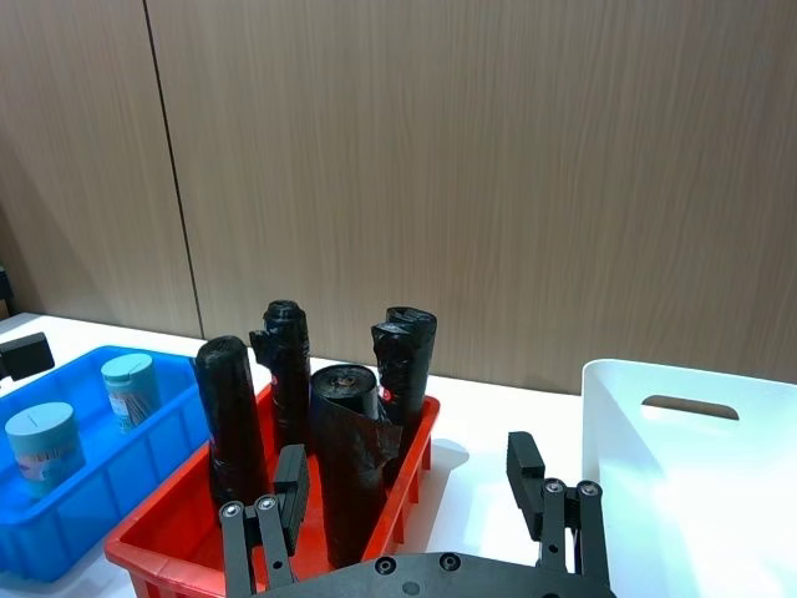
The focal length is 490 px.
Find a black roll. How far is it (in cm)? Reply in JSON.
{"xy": [222, 373], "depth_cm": 36.2}
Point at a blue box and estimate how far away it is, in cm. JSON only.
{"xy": [47, 532], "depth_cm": 35.5}
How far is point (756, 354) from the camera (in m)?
0.527
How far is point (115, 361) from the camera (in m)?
0.516
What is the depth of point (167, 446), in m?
0.467
